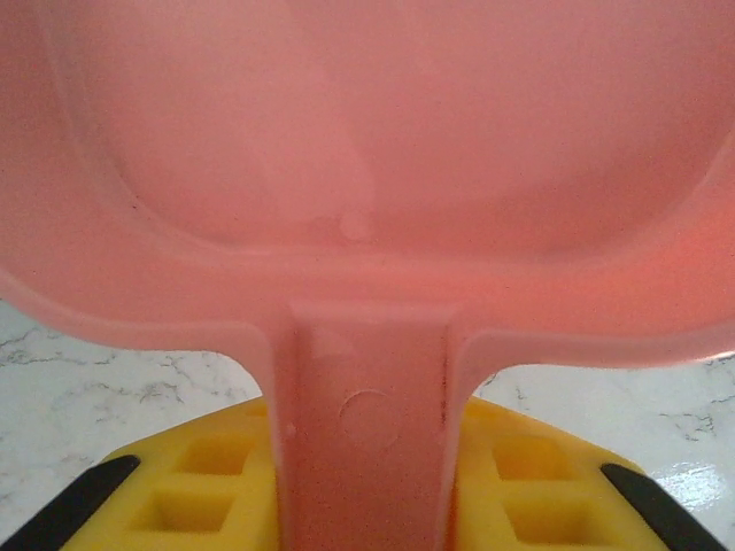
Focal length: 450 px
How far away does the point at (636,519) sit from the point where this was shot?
0.053 m.
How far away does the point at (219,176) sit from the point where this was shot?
0.089 m.
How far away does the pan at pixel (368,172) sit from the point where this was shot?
0.086 m.
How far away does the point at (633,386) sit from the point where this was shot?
0.243 m.
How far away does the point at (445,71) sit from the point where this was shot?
0.081 m.
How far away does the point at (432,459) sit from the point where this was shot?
0.061 m.
